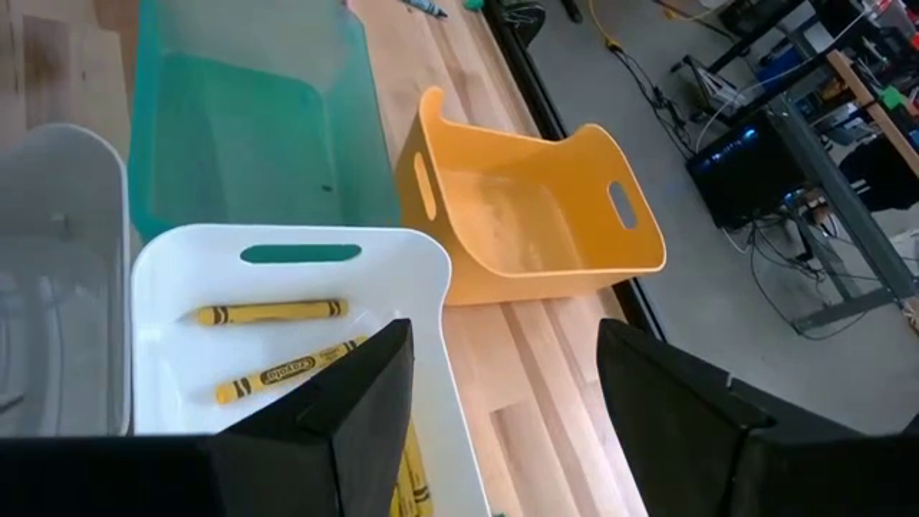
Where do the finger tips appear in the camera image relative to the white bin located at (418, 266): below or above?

The finger tips appear below the white bin located at (418, 266) in the camera image.

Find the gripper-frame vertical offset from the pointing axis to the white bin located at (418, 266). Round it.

It's 4 centimetres down.

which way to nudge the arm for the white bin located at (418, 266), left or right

Looks like left.

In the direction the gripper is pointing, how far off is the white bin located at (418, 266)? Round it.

Roughly 14 centimetres ahead of the tips.

